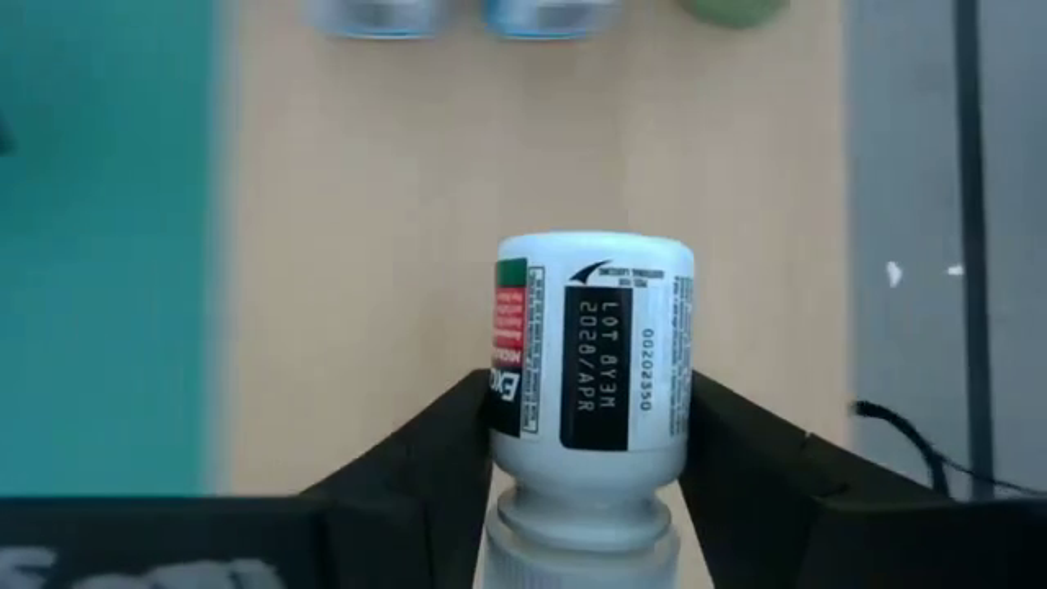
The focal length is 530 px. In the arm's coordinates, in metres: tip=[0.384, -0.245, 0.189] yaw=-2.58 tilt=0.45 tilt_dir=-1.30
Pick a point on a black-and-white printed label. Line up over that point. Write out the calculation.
Black-and-white printed label: pixel (593, 385)
Going straight down, the gripper lands at: (577, 385)
Gap right in the picture ≈ -0.005 m, ignoring height (the point only appears right of the landing spot because of the viewpoint)
Gap up in the picture ≈ 0.002 m
Picture right, in the arm's axes = (cos(yaw), sin(yaw)) = (cos(-2.58), sin(-2.58)) = (-0.846, -0.533)
Picture up, in the arm's axes = (-sin(yaw), cos(yaw)) = (0.533, -0.846)
Move = gap right × picture right + gap up × picture up = -0.005 × (-0.846, -0.533) + 0.002 × (0.533, -0.846) = (0.005, 0.001) m
New position = tip + move = (0.384, -0.245) + (0.005, 0.001) = (0.389, -0.244) m
Distance to move = √(0.005² + 0.001²) = 0.005 m
Lined up before the move (within 0.02 m)? 0.005 < 0.02, so yes
